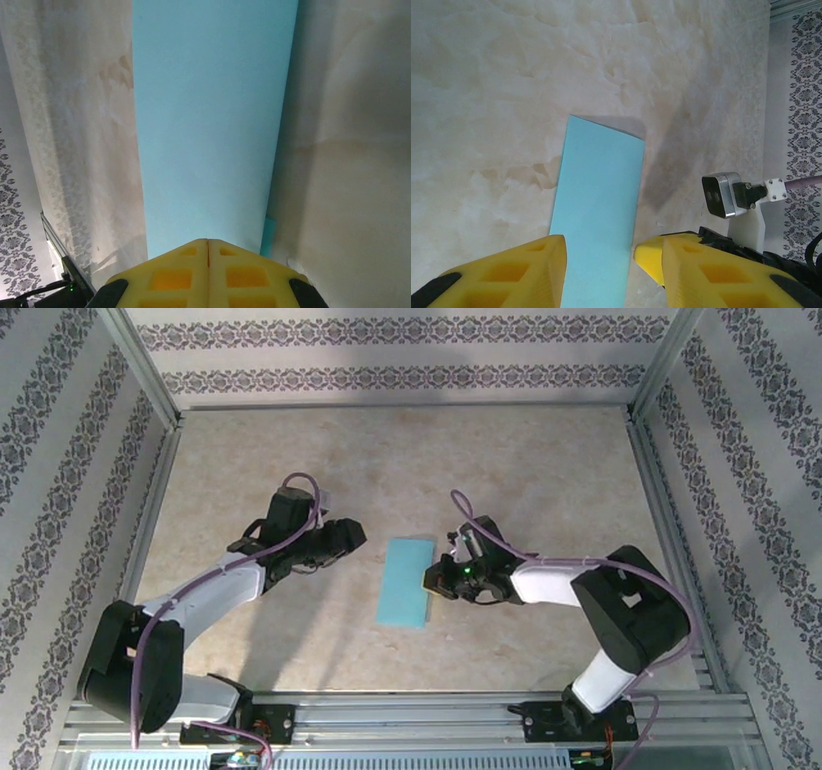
**Question:** The spot at pixel (691, 105) is how far from the camera?
1. 35.5 centimeters 2. 16.8 centimeters
**Answer:** 1

**Question:** For this image, determine the depth of the paper near (600, 199).
1. 77.4 centimeters 2. 35.2 centimeters 3. 52.2 centimeters 4. 23.7 centimeters
**Answer:** 4

**Question:** At what distance from the camera does the spot at pixel (738, 166) appear?
1. 23.3 centimeters 2. 49.9 centimeters 3. 15.9 centimeters 4. 34.1 centimeters
**Answer:** 2

**Question:** What's the as-the-crow-flies distance from the spot at pixel (738, 166) to the paper near (600, 199)?
1. 20.9 centimeters 2. 65.8 centimeters 3. 11.7 centimeters 4. 37.1 centimeters
**Answer:** 4

**Question:** Distance from camera: which is greater, the spot at pixel (633, 246) or the spot at pixel (820, 77)?
1. the spot at pixel (633, 246) 2. the spot at pixel (820, 77)
**Answer:** 2

**Question:** What's the distance between the spot at pixel (647, 84) and the spot at pixel (820, 77)?
1. 58.5 centimeters 2. 36.0 centimeters
**Answer:** 1

